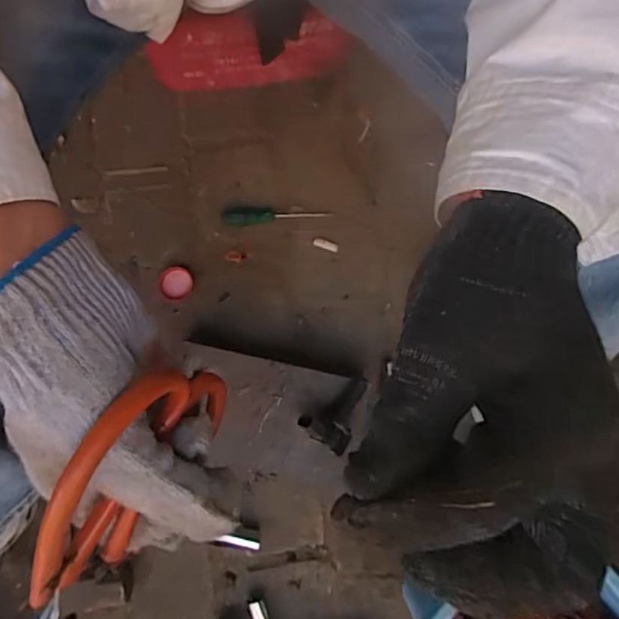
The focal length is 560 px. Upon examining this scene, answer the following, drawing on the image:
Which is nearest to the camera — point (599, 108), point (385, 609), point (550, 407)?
point (550, 407)

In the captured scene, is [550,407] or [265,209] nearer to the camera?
[550,407]

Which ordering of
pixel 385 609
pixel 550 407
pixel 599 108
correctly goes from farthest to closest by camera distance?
pixel 385 609 > pixel 599 108 > pixel 550 407

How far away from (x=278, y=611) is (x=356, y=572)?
96 millimetres

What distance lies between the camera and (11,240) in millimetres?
221

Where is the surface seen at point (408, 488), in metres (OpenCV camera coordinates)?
(0.030, 0.053, 0.189)

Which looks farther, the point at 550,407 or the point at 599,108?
the point at 599,108

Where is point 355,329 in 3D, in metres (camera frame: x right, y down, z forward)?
(0.056, 0.019, 0.726)

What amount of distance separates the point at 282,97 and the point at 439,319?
2.076 ft

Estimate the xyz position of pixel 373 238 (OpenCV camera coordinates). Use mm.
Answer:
(83, -98, 735)

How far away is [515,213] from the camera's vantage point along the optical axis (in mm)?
210

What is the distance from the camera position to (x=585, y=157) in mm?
213

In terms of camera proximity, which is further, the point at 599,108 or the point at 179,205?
the point at 179,205

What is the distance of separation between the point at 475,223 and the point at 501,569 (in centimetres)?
11.4

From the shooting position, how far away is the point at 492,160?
221 mm

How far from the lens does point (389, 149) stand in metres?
0.738

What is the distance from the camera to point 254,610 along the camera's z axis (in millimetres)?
674

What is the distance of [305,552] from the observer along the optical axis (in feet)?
2.338

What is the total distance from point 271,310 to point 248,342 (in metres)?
0.050

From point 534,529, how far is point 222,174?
24.40 inches

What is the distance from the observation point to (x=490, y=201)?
21.4 centimetres

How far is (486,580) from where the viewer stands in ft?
0.654

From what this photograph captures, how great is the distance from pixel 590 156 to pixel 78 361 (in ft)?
0.692
